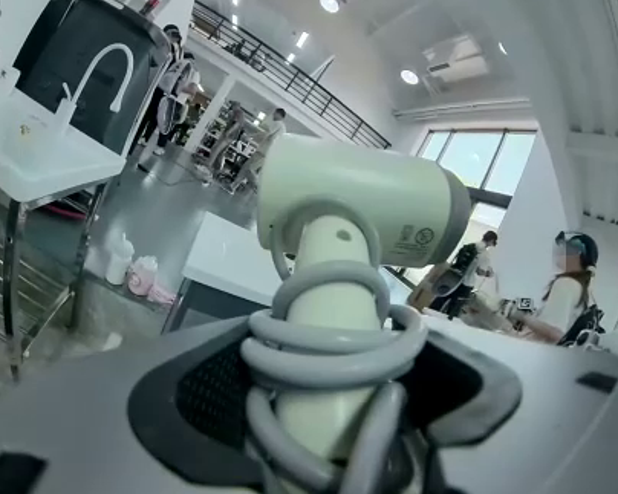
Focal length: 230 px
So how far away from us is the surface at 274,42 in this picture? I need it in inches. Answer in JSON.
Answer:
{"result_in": 170.8}
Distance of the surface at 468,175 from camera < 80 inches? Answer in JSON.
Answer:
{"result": false}
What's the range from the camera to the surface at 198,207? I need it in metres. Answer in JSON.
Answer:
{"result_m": 2.201}
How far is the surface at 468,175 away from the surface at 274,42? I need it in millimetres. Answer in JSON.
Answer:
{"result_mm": 5741}
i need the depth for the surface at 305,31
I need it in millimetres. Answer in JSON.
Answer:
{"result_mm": 4144}
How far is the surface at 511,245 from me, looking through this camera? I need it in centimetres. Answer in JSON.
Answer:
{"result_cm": 292.6}
